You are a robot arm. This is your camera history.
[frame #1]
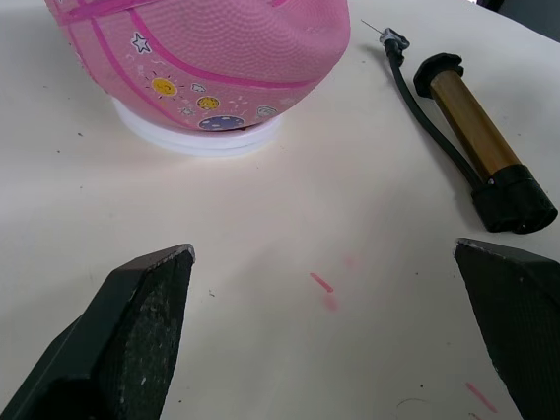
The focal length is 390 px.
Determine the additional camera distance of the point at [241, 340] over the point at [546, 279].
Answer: 8.3 centimeters
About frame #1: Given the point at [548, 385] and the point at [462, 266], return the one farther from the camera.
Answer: The point at [462, 266]
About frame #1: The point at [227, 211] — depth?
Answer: 20.3 centimeters
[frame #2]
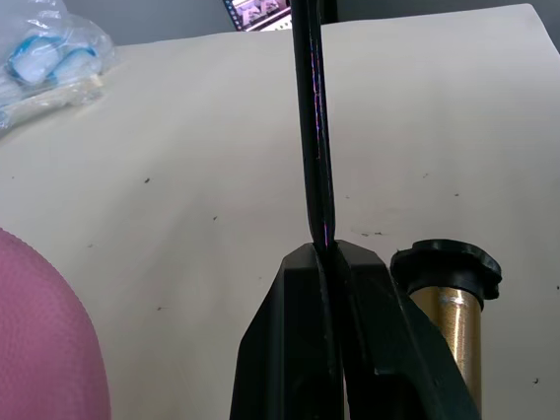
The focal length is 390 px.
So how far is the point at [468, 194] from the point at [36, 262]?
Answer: 22.8 centimeters
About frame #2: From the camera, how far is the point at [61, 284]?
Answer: 14.1 centimeters
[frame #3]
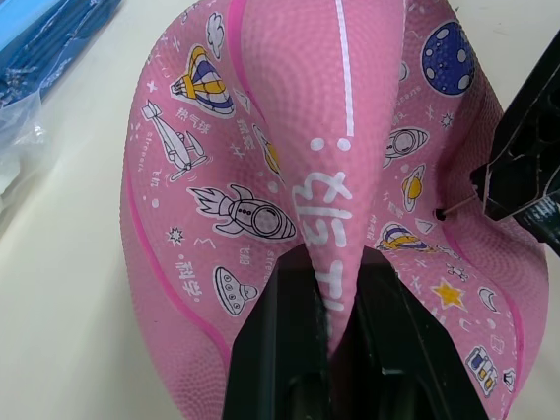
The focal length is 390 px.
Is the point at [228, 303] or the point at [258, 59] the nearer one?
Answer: The point at [258, 59]
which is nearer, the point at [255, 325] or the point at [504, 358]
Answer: The point at [255, 325]
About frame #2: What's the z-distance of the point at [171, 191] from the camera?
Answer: 30.6 centimeters
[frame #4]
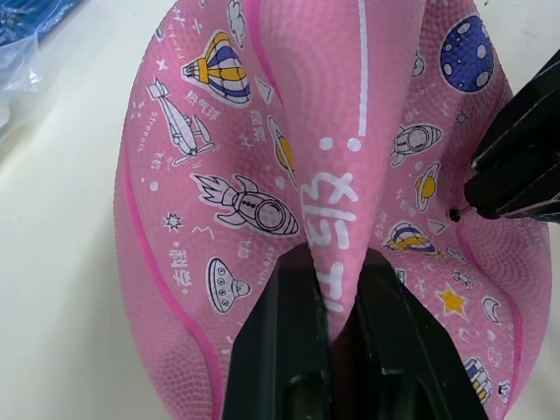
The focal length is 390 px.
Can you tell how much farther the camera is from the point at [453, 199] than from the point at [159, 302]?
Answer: 2.9 centimeters
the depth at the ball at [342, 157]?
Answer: 6.3 centimeters
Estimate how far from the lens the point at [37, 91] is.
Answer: 32.8 centimeters
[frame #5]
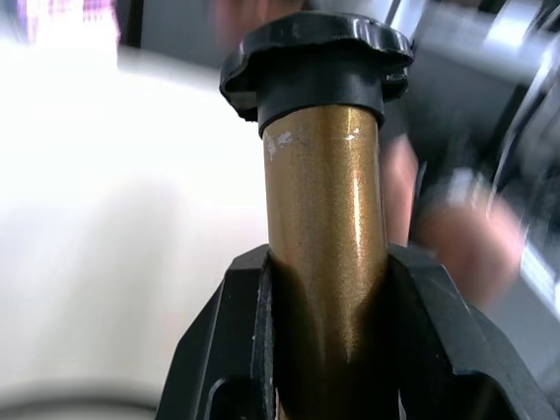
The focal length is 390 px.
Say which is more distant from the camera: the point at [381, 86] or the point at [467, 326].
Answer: The point at [381, 86]
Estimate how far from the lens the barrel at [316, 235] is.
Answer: 7.8 centimeters
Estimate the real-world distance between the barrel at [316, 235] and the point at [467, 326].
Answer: 3.2 centimeters
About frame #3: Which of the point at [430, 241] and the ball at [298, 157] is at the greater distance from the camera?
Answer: The point at [430, 241]
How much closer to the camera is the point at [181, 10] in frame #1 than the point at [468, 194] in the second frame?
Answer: 9.1 centimeters
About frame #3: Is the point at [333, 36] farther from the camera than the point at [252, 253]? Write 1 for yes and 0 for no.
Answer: 0
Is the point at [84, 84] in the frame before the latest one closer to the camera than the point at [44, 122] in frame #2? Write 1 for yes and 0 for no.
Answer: 1
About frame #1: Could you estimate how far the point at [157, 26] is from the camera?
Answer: 15.0 centimeters
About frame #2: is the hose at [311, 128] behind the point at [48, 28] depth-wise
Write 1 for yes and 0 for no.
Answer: 0
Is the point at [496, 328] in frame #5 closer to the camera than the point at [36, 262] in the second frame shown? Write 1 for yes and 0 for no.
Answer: 1
